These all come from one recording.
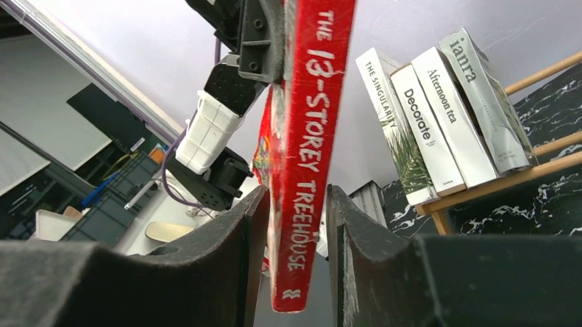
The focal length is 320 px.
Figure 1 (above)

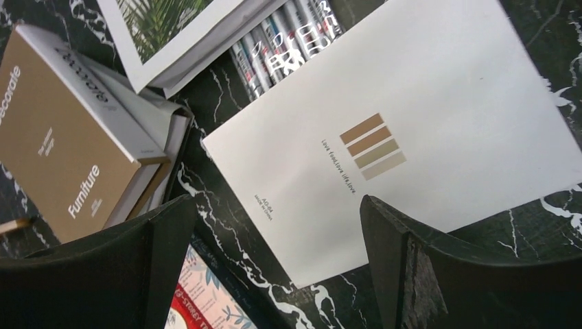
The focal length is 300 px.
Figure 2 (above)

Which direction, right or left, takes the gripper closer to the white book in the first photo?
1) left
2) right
2
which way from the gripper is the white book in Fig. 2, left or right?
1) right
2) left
1
